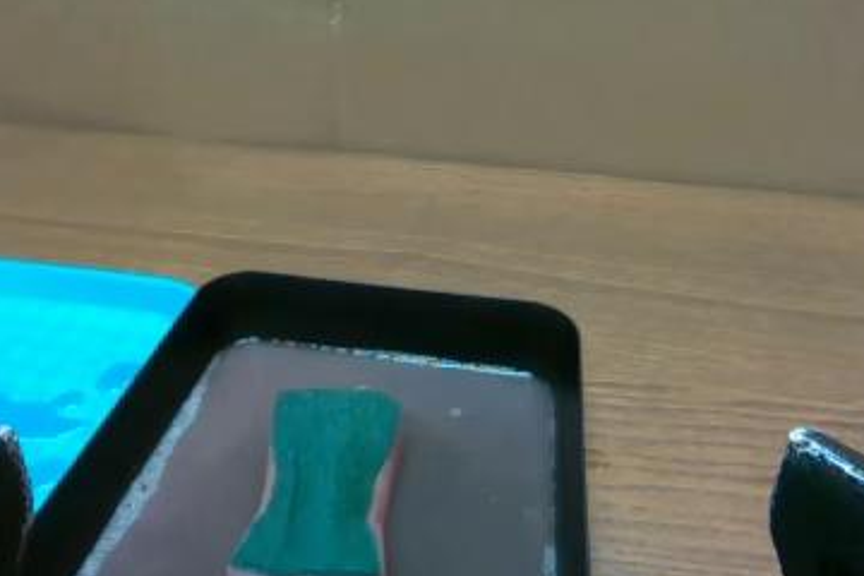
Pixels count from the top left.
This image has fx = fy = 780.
The side offset from the fingertips to the green sponge works out to 3.1cm to the left.
The depth of the green sponge is 27.1cm.
